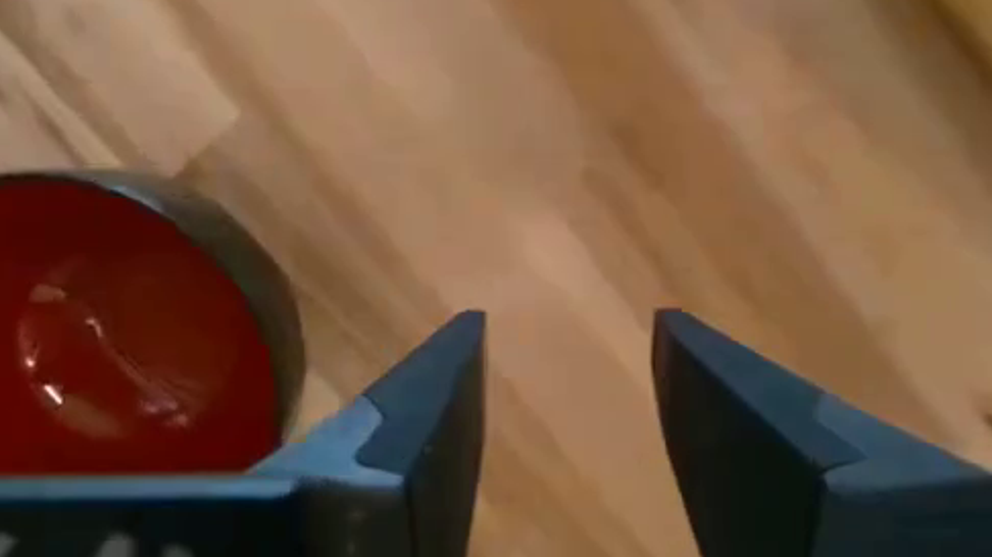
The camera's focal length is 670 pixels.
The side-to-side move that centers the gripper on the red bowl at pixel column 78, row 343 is 14 cm to the left.
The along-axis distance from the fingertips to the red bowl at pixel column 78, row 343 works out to 7 cm.
